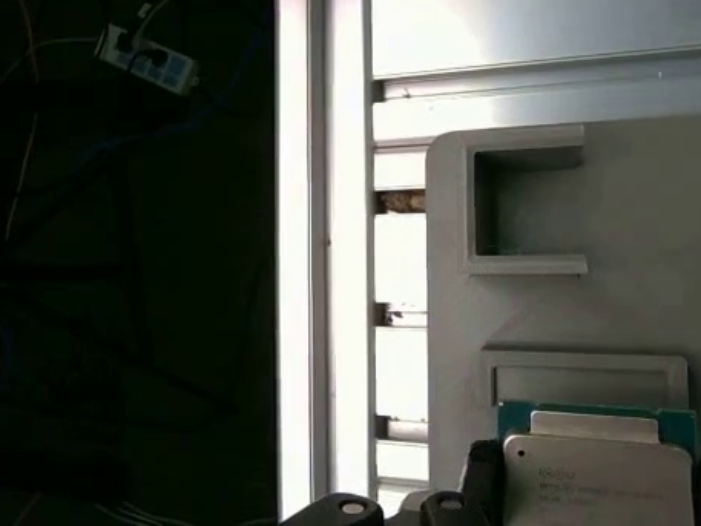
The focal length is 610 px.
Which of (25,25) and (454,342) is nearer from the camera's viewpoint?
(454,342)

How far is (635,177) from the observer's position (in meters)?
0.162

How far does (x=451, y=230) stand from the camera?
0.579 feet

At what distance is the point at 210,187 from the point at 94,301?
0.326 m

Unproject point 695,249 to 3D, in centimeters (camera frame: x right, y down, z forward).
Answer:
(8.8, -0.4, 15.6)

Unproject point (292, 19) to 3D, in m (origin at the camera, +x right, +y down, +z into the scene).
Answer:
(-0.019, -0.077, 0.190)

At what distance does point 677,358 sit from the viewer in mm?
155

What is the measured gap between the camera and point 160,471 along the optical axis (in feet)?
3.567

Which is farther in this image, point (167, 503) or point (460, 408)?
point (167, 503)

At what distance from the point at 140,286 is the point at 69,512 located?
471mm

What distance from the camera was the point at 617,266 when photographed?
0.533 ft

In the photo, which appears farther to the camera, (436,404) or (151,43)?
(151,43)

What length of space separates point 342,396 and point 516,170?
8.5 centimetres

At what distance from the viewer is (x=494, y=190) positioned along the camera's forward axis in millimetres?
174

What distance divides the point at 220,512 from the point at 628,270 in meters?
1.025

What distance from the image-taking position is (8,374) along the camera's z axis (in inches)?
47.31

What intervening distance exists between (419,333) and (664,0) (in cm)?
11.4

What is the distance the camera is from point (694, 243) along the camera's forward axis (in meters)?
0.156

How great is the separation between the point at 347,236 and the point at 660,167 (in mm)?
89

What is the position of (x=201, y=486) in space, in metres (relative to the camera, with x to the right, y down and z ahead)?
(-0.258, 0.388, 1.057)

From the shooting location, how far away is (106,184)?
111.6cm
